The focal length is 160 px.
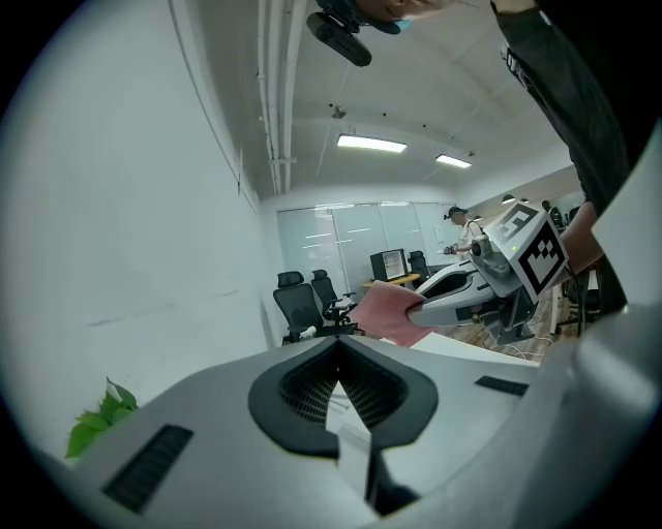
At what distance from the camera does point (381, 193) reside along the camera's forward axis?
3.338 m

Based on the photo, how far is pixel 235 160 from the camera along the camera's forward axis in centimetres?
127.3

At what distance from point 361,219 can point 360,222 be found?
7.7 centimetres

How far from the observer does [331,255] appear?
300.1 cm

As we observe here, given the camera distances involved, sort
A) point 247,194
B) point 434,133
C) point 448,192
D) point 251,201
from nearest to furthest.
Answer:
point 247,194, point 251,201, point 434,133, point 448,192

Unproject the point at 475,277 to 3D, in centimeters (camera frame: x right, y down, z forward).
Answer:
(16.2, 1.7, 14.0)

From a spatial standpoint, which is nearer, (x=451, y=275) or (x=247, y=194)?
(x=451, y=275)

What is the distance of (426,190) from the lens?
3718 mm

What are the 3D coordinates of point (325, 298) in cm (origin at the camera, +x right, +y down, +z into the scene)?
(-12.5, 59.0, 255.5)

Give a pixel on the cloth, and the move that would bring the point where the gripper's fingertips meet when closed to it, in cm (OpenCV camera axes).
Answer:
[385,311], offset (5.7, 0.7, 7.3)

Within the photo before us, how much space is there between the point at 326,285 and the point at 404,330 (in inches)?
101.34

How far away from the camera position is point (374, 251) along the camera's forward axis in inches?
127.31

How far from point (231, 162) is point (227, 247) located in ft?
2.794

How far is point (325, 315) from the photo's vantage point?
245.7 centimetres

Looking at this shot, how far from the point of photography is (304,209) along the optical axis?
2919 millimetres

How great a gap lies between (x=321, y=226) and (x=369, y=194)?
1359 millimetres

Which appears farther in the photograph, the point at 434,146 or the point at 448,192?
the point at 448,192

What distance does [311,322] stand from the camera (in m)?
1.757
